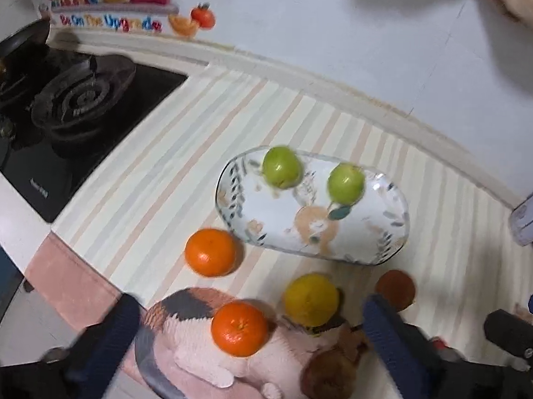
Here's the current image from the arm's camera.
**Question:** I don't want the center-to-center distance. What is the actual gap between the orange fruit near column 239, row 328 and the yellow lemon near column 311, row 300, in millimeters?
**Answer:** Around 23 millimetres

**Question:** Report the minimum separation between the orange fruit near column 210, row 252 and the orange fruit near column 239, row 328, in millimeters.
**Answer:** Around 37 millimetres

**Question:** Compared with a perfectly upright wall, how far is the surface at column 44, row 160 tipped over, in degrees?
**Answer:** Around 90 degrees

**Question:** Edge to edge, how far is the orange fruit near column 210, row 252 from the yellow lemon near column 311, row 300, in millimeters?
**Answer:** Around 67 millimetres

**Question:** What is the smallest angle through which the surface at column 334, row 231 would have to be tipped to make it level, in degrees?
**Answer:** Around 3 degrees

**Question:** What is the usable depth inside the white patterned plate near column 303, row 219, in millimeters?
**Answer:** Around 19 millimetres

